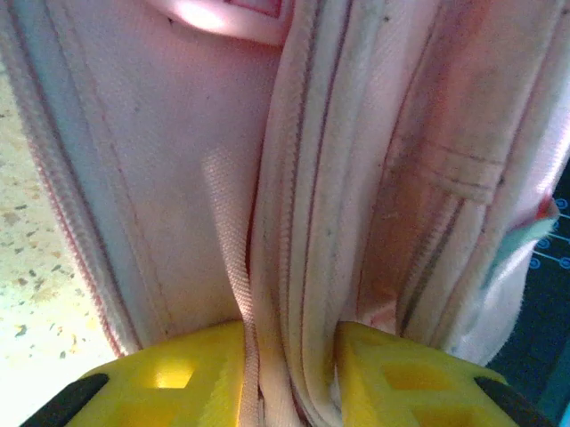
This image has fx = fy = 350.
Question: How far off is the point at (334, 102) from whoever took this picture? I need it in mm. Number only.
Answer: 66

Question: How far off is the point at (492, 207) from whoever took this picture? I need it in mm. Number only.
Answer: 70

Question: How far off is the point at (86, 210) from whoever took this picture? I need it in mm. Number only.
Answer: 67

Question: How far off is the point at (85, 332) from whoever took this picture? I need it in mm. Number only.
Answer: 112

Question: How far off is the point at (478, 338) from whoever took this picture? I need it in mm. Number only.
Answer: 86

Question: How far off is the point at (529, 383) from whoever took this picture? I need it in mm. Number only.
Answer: 537

